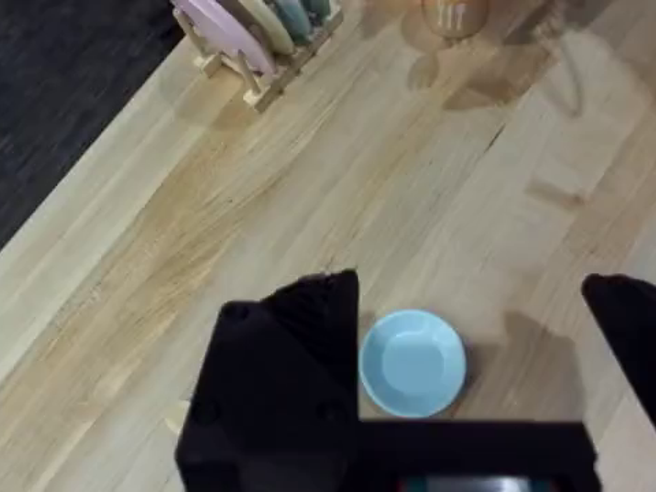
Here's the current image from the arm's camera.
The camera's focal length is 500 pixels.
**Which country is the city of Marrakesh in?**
Marrakesh is in Morocco.

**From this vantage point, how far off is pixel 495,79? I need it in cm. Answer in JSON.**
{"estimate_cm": 43.4}

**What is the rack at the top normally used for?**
It is normally used for holding dishes upright.

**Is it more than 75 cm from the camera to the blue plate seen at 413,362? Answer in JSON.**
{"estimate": false}

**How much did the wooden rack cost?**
Can't tell from the photo.

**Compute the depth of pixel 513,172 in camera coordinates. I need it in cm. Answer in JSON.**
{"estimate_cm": 40.6}

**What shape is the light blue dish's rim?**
Round.

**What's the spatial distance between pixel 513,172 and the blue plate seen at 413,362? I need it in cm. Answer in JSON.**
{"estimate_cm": 17.7}

